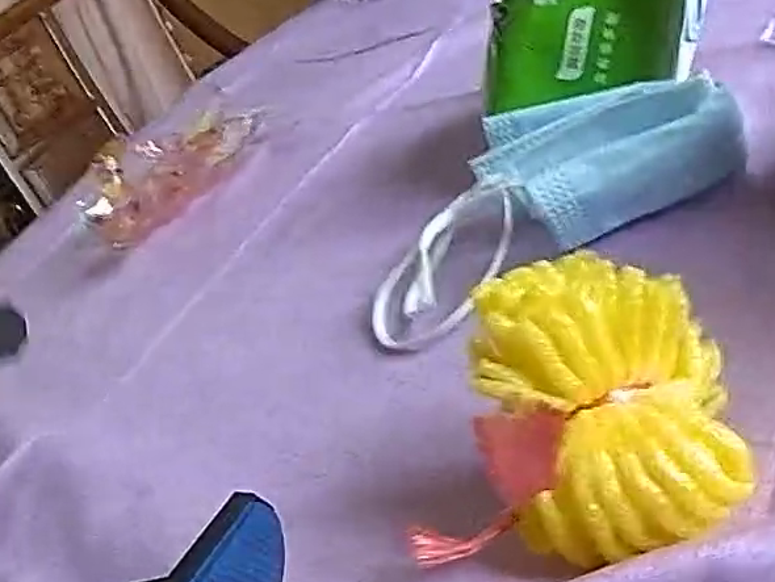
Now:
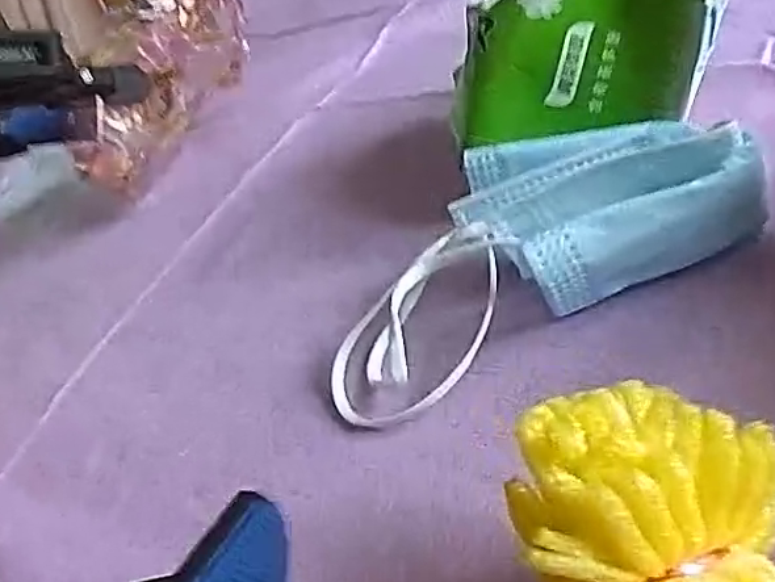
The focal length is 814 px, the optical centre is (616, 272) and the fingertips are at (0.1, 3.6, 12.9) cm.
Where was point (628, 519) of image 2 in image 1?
[550, 347]
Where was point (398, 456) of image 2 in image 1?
[427, 368]
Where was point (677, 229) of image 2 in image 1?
[657, 163]
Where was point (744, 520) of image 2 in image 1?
[658, 354]
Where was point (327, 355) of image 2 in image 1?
[372, 297]
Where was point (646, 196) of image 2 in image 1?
[631, 138]
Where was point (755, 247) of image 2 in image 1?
[738, 183]
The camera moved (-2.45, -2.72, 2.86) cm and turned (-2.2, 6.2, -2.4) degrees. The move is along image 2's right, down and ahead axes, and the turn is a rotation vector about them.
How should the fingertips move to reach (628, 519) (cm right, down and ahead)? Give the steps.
Same point in image 1: (550, 347)
Lens distortion: small
Without the rotation = (550, 347) rotated by (2.2, -6.2, 2.4) degrees = (458, 312)
Parallax in y = 312 - 519 = -207 px
Pixels from centre = 312 - 272 = 40 px
Depth = (focal length · move down - pixels from centre · move ahead) / parallax = (814 · (-2.72) - 40 · 2.86) / (-207) = (-2214.08 - 114.4) / (-207) = -2328.48 / (-207) = 11.2 cm
Right of the camera = (x - centre x) · depth / focal length = (628 - 616) · 11.2 / 814 = 0.2 cm
Down from the camera = (y - centre y) · depth / focal length = (519 - 272) · 11.2 / 814 = 3.4 cm
Offset = (right, down, depth) - fingertips = (0.2, 3.4, 11.2) - (0.1, 3.6, 12.9) = (0.1, -0.2, -1.7) cm
Is that point where the fingertips would close? yes
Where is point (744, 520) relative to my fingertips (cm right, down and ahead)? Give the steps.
Same point in image 1: (658, 354)
Lens distortion: small
Without the rotation = (658, 354) rotated by (2.2, -6.2, 2.4) degrees = (567, 322)
Parallax in y = 322 - 520 = -198 px
Pixels from centre = 322 - 272 = 50 px
Depth = (focal length · move down - pixels from centre · move ahead) / parallax = (814 · (-2.72) - 50 · 2.86) / (-198) = (-2214.08 - 143) / (-198) = -2357.08 / (-198) = 11.9 cm
Right of the camera ≈ 2.0 cm
Down from the camera ≈ 3.8 cm
Offset = (right, down, depth) - fingertips = (2.0, 3.8, 11.9) - (0.1, 3.6, 12.9) = (1.9, 0.2, -1.0) cm
Is that point where the fingertips would close? yes
